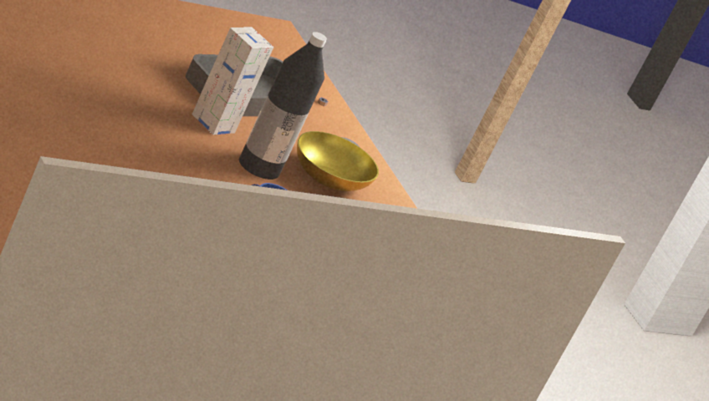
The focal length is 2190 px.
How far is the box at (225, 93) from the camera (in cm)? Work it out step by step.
Real size: about 22.4 cm
Endpoints: (209, 130), (255, 30)
Size in the image = sqrt((255 - 209)^2 + (130 - 30)^2) = 110 px
Distance from the camera = focal length * real size / size in the image = 2190 * 22.4 / 110 = 446.0 cm
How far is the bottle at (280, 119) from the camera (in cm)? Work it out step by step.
Real size: about 31.8 cm
Endpoints: (255, 174), (320, 33)
Size in the image = sqrt((320 - 255)^2 + (174 - 33)^2) = 155 px
Distance from the camera = focal length * real size / size in the image = 2190 * 31.8 / 155 = 449.3 cm
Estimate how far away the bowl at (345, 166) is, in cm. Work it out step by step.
Real size: about 17.3 cm
Endpoints: (297, 145), (374, 180)
Size in the image = sqrt((374 - 297)^2 + (180 - 145)^2) = 85 px
Distance from the camera = focal length * real size / size in the image = 2190 * 17.3 / 85 = 445.7 cm
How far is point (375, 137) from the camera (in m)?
6.28
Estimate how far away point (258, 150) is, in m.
4.30
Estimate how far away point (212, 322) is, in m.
3.67
